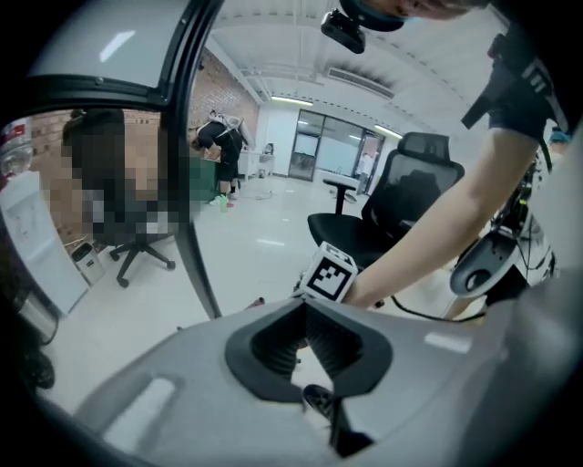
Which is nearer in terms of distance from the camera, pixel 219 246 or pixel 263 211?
pixel 219 246

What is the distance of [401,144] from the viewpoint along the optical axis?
0.582 meters

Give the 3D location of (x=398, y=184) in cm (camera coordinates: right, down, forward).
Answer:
(53.9, -25.4, 61.5)

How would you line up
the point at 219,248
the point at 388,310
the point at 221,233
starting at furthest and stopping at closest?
the point at 221,233, the point at 219,248, the point at 388,310

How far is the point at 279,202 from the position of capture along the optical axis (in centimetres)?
209.9

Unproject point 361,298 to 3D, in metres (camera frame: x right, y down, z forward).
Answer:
(0.103, 0.107, 0.198)

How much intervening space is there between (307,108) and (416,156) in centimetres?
380.3

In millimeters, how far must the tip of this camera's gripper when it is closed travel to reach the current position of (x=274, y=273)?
876

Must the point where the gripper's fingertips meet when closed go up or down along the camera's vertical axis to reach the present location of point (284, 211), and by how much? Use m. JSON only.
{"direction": "up", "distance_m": 0.345}

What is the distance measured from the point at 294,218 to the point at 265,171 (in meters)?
2.454

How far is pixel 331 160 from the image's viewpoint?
361.9 cm

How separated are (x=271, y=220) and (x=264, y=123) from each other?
3.359m

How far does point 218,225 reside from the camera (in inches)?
49.75

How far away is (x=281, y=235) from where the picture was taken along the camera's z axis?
1.356 m

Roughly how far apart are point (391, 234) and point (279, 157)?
3851 mm

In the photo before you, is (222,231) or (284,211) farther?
(284,211)

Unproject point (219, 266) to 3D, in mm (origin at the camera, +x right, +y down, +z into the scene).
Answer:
(-534, 236, 856)

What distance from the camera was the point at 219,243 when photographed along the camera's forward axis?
104.9 centimetres

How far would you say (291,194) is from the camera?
8.481ft

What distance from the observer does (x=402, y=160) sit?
59.7 centimetres

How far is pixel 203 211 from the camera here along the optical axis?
1.445 m

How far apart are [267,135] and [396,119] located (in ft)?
10.947

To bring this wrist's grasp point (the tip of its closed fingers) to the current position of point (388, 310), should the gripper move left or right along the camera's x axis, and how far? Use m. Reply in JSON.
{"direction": "right", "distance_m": 0.611}

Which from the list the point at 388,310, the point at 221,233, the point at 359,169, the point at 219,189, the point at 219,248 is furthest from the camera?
the point at 359,169

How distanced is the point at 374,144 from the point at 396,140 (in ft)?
2.221

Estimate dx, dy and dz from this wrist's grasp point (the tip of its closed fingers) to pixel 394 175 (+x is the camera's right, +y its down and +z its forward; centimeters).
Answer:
(53.2, -36.8, 52.7)

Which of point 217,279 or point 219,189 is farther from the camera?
point 219,189
